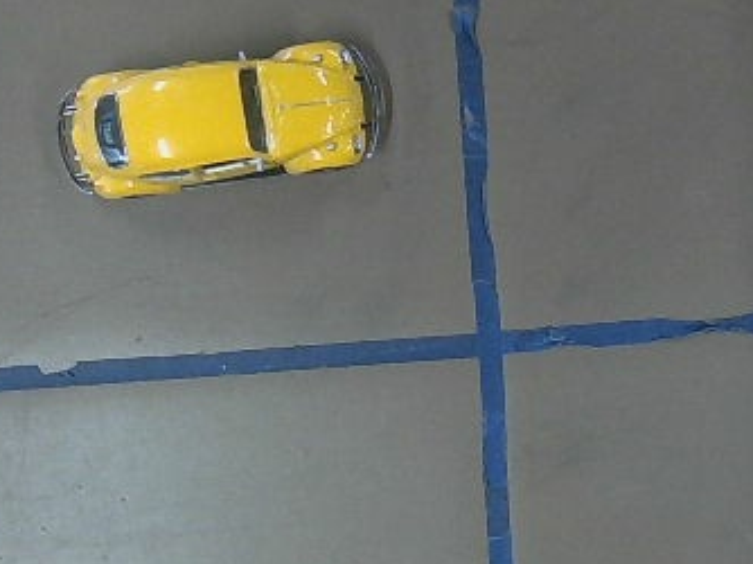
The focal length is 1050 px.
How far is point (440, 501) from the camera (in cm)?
45.5
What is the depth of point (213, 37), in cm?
41.8
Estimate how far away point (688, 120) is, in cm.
42.2
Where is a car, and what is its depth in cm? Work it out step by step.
Pixel: (305, 107)
Opposite edges: (215, 61), (232, 179)
Size in the image = √((232 - 215)² + (179 - 61)²) = 119 px
Real size ≈ 4.4 cm
Distance = focal length · real size / size in the image = 1050 · 4.4 / 119 = 38.8 cm
